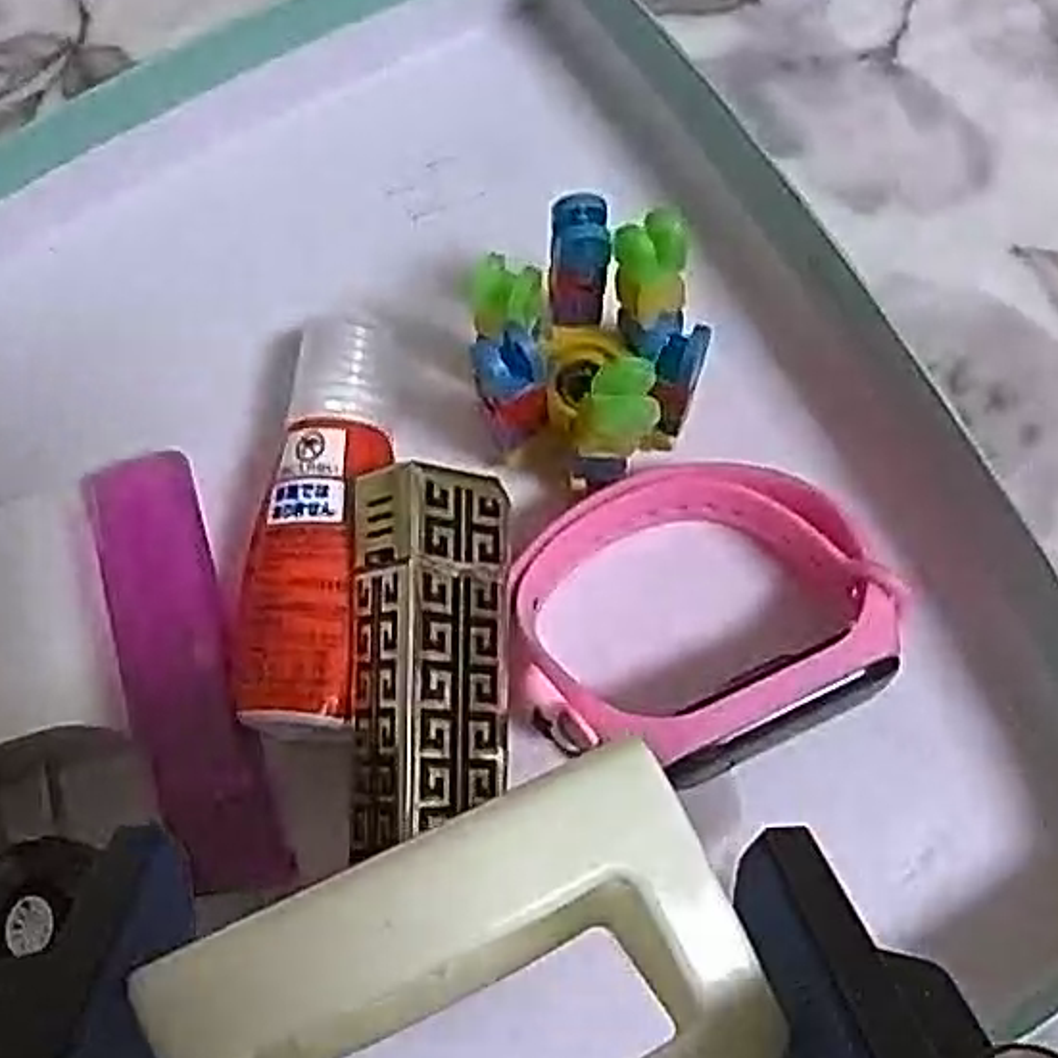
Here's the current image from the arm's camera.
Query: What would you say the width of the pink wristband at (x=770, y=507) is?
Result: roughly 6.2 cm
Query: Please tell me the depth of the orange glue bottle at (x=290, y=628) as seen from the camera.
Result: roughly 18.7 cm
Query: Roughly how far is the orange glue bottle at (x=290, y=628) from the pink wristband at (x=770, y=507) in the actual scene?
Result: roughly 8.0 cm
